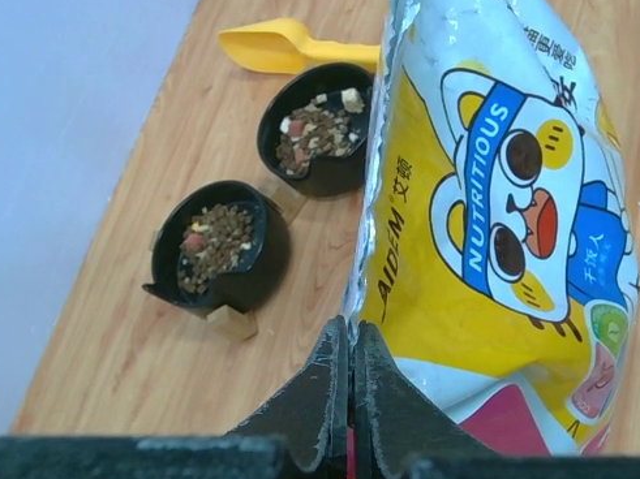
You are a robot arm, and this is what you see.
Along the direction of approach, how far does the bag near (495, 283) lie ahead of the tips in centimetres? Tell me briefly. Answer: It's 5.3 centimeters.
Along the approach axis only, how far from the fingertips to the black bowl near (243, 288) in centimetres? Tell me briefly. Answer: 21.0 centimeters from the fingertips.
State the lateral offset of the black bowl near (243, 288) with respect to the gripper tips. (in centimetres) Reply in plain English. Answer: Roughly 9.8 centimeters to the left for the black bowl near (243, 288).
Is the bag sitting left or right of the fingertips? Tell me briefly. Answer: The answer is right.
